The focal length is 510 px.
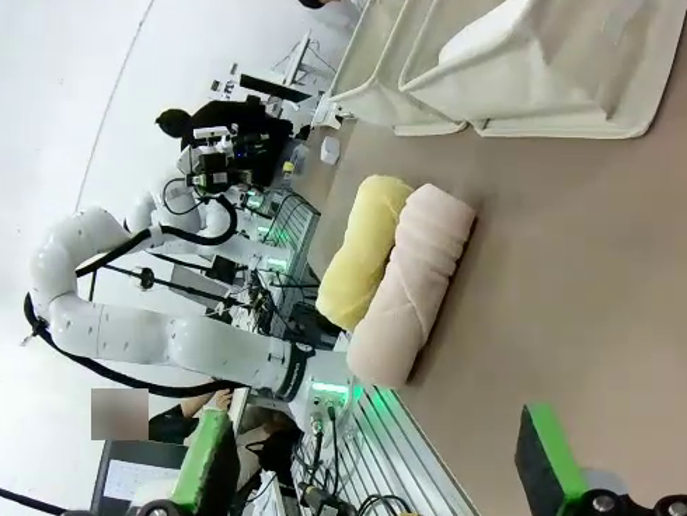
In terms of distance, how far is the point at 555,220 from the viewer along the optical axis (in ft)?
1.334

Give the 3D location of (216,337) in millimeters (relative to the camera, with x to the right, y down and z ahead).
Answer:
(-245, 149, 953)

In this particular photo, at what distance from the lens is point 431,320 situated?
1.736ft

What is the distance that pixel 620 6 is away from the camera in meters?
0.299

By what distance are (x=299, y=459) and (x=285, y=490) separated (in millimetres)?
106

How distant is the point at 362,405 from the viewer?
3.236 feet

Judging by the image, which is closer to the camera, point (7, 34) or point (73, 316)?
point (73, 316)

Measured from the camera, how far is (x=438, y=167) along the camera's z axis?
2.196ft

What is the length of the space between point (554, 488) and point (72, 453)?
3.620 meters

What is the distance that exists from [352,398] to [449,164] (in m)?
0.578

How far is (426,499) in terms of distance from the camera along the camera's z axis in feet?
2.224

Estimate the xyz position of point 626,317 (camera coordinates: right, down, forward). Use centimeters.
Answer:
(18.8, 3.8, 30.2)

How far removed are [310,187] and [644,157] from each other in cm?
202.0

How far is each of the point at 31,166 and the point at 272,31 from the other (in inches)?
108.51

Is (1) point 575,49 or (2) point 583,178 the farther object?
(2) point 583,178

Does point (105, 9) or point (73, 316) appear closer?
point (73, 316)

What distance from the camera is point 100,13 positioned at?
14.108ft

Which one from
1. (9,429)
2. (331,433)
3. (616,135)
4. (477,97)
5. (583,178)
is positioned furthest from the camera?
(9,429)

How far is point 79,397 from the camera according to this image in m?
3.592

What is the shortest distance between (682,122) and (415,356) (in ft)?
1.172

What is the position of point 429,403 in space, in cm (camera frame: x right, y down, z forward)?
(8.7, 14.7, 49.7)

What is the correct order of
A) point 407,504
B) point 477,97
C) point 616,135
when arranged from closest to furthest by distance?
point 616,135 < point 477,97 < point 407,504

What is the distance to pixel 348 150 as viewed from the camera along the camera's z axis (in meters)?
1.150
